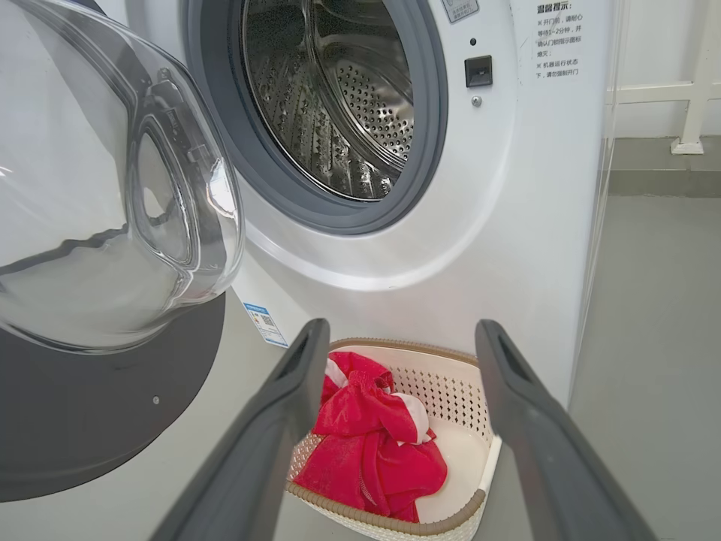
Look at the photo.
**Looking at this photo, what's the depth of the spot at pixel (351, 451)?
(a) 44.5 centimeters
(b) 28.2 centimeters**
a

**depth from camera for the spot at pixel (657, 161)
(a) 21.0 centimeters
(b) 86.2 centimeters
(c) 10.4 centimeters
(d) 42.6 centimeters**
b

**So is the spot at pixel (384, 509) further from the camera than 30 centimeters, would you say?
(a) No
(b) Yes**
b

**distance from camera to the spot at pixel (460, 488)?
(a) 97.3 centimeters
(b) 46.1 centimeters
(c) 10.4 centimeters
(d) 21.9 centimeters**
b

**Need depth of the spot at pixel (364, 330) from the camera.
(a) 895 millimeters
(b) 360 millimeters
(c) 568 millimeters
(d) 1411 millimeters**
c

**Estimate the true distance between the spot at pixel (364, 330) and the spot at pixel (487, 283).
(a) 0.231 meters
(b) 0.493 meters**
a

